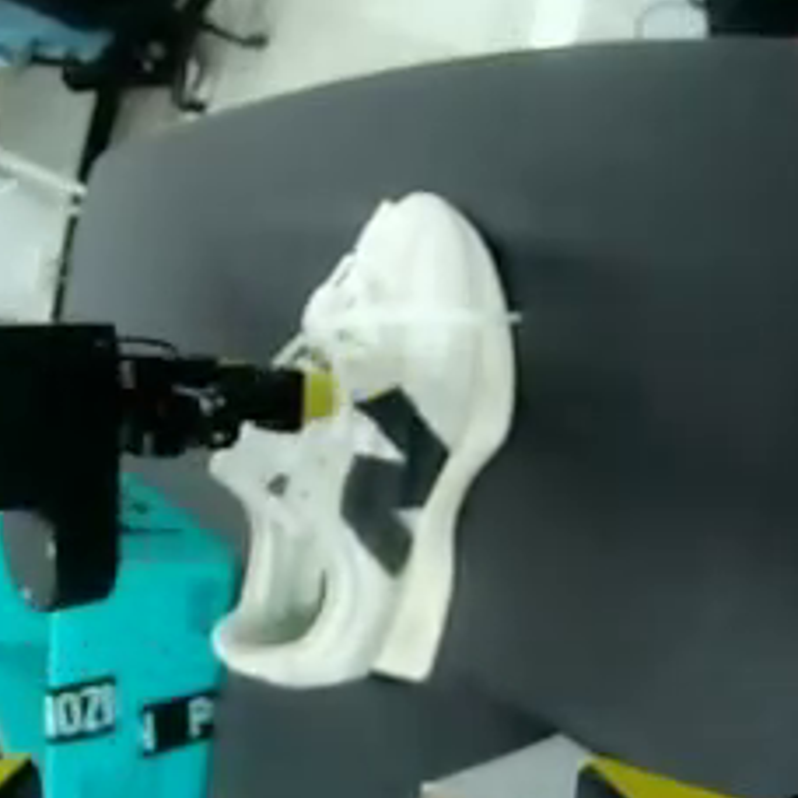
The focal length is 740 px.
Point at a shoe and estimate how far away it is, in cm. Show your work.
Location: (355, 498)
Edge pixels: (283, 683), (440, 196)
Span in pixels = √((440 − 283)² + (683 − 196)²) = 512 px
True span ≈ 28.2 cm
Distance = focal length × true span / span in pixels = 740 × 28.2 / 512 = 40.8 cm
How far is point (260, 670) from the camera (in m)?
0.400
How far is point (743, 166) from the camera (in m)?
0.276
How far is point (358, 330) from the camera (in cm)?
38.1
